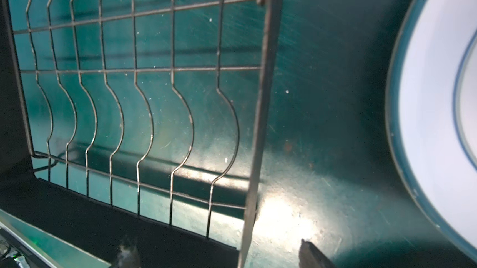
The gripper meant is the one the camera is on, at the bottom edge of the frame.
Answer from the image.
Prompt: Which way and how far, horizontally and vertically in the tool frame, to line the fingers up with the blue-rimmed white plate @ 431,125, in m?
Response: Go 0.112 m right and 0.054 m up.

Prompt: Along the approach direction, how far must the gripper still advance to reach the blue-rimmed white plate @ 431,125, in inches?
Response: Close to 1.1 in.

